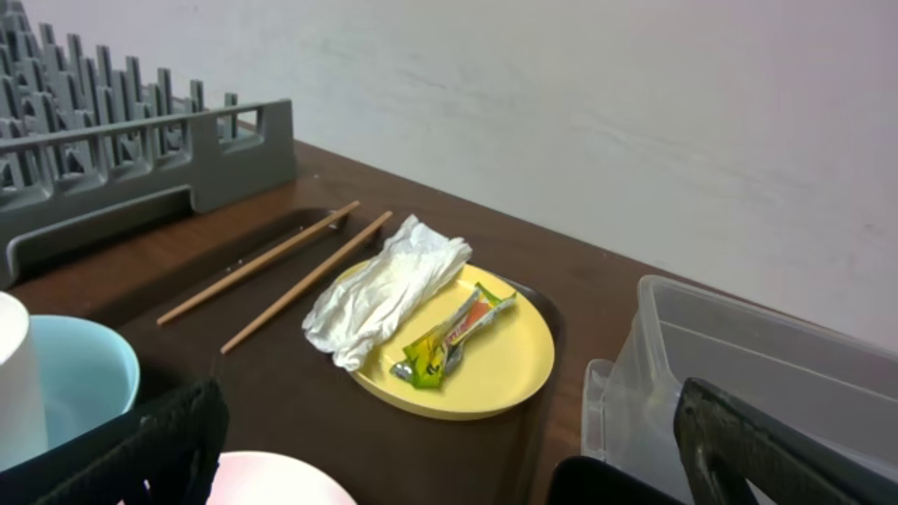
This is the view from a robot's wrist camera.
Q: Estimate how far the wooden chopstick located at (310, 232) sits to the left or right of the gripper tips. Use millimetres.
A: 133 millimetres to the left to line up with the wooden chopstick located at (310, 232).
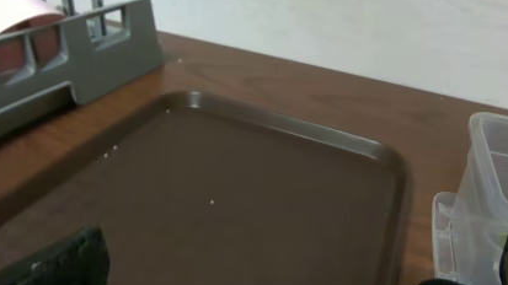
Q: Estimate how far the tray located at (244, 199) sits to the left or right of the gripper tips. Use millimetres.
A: 49 millimetres to the left to line up with the tray located at (244, 199).
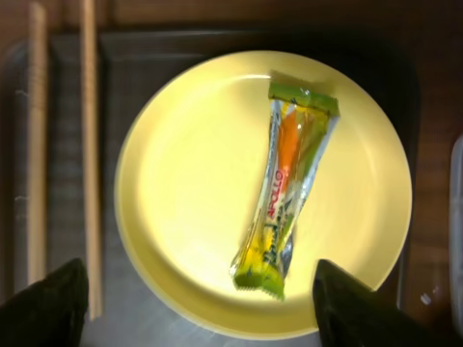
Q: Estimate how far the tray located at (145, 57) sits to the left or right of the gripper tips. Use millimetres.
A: 39 millimetres to the left to line up with the tray located at (145, 57).
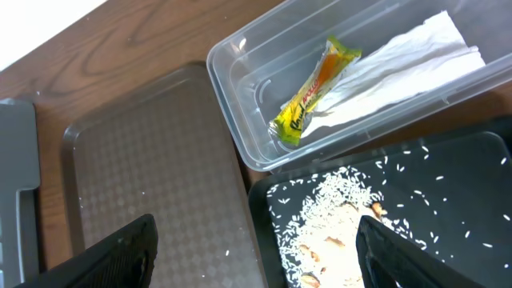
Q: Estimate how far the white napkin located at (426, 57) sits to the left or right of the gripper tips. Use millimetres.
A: 176 millimetres to the right to line up with the white napkin located at (426, 57).
